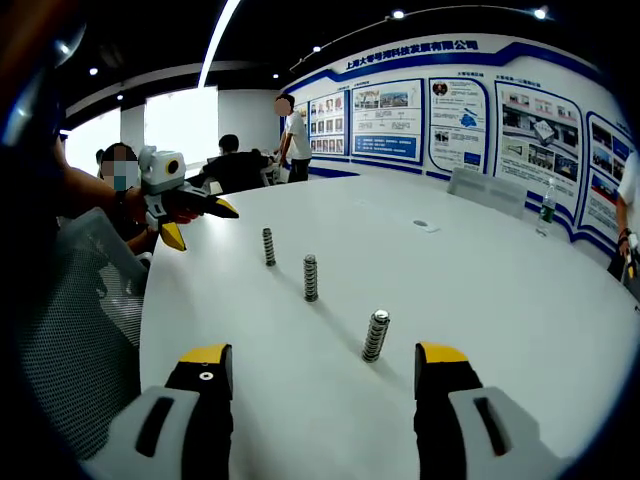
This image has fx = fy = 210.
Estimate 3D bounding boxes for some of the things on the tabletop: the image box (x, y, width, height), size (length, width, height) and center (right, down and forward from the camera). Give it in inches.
1. metal spring: [362, 310, 28, 53], [0.6, 0.4, 2.3], [1.8, 3.3, 6.2] in

